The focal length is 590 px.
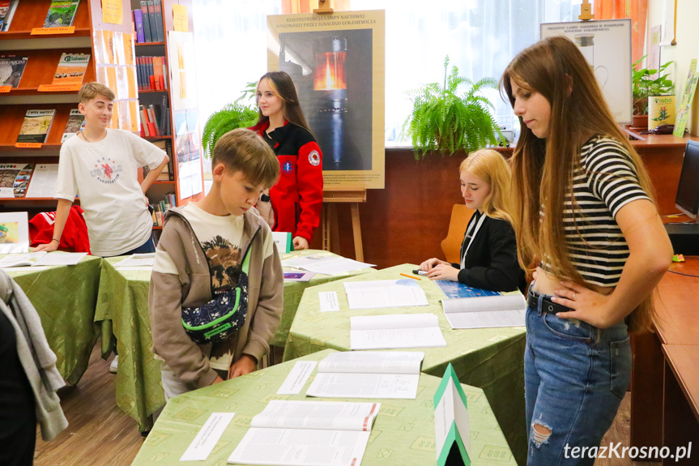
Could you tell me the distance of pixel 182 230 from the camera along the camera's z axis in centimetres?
154

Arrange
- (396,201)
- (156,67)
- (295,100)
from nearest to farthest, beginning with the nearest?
1. (295,100)
2. (396,201)
3. (156,67)

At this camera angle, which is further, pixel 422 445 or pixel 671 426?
pixel 671 426

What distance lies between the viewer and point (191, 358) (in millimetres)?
1527

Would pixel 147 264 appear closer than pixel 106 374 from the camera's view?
Yes

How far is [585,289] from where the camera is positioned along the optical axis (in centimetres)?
123

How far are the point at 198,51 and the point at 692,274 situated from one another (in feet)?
17.2

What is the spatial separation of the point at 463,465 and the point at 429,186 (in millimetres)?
3100

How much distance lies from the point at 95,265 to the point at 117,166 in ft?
1.84

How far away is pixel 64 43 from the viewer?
14.2 feet

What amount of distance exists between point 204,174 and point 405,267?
167 inches

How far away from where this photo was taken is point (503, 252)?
7.25 feet

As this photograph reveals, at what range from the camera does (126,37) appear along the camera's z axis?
177 inches

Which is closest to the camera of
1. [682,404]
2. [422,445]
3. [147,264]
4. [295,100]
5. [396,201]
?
[422,445]

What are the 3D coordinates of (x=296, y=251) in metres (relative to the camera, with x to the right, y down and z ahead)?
(-0.28, 0.10, 3.08)

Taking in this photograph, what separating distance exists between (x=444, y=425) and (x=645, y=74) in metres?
3.77

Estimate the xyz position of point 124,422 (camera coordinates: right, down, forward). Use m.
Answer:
(-1.08, 0.91, 2.85)

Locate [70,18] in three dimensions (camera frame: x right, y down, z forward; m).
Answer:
(-1.92, -1.48, 4.09)

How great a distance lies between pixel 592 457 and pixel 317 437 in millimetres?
608

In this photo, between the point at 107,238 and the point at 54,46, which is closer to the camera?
the point at 107,238

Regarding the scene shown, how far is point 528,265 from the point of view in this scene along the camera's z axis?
1.72 meters

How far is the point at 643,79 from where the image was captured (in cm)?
412

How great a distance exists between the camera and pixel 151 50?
5.21 m
